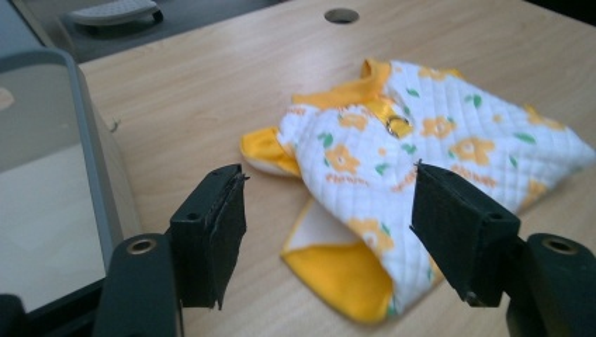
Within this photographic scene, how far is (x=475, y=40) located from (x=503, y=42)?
0.033m

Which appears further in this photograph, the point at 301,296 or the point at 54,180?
the point at 54,180

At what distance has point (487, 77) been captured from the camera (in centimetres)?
33.2

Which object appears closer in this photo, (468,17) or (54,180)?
(54,180)

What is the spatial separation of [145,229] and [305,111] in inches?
6.43

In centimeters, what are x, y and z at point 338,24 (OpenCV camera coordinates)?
(5.4, -19.7, 41.4)

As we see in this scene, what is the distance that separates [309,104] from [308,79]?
0.066 metres

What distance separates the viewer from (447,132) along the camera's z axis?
253 mm

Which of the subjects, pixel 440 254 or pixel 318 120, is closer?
pixel 440 254

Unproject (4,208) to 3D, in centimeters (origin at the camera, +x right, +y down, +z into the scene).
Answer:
(-23.3, 3.2, 24.1)

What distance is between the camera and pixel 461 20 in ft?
1.361

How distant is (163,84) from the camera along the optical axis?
340mm

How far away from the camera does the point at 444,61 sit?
35.5cm

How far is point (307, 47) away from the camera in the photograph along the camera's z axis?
38.1 centimetres

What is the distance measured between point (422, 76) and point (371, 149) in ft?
0.347

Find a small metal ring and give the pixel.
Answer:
[399, 125]

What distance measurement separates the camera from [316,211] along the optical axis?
0.234 meters

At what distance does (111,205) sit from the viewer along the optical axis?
144 millimetres
